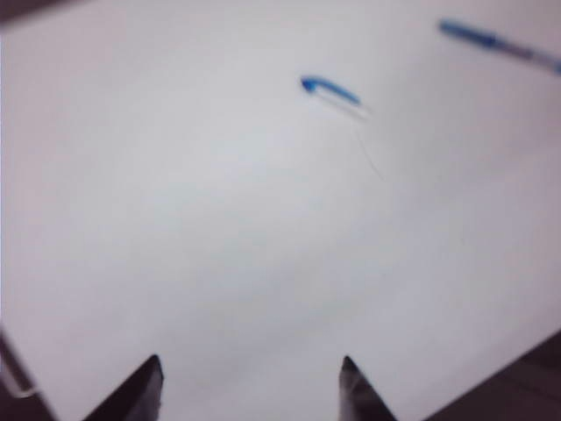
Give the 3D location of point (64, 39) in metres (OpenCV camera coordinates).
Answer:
(-0.175, -0.135, 0.314)

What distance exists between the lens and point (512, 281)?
14.28 inches

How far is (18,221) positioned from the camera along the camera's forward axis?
319 mm

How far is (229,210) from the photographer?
0.338 metres

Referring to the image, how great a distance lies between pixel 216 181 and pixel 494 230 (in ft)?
0.828

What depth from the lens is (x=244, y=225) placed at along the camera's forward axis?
33.9 centimetres

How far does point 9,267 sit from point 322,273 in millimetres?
254

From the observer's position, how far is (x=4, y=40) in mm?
308

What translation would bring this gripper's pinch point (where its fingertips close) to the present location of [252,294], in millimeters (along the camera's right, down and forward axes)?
(-22, 33, 246)

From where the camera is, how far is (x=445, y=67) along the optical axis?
1.156ft

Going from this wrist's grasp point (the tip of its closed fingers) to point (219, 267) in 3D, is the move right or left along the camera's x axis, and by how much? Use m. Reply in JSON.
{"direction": "left", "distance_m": 0.049}

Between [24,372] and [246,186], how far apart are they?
0.233m

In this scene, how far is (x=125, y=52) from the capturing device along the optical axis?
320 millimetres

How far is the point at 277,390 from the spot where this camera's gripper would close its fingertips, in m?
0.274

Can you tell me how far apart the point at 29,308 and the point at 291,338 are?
21.5cm

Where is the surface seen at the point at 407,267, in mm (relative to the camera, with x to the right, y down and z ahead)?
(106, 50, 354)

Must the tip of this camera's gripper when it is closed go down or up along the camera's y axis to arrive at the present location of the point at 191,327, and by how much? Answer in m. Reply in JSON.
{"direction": "down", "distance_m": 0.060}

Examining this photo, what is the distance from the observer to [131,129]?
32.5 centimetres

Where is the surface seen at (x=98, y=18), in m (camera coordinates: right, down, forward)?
(-0.149, -0.152, 0.315)

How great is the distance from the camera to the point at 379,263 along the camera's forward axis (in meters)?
0.351

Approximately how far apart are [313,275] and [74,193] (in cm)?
20.8

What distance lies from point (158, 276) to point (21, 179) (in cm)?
13.2
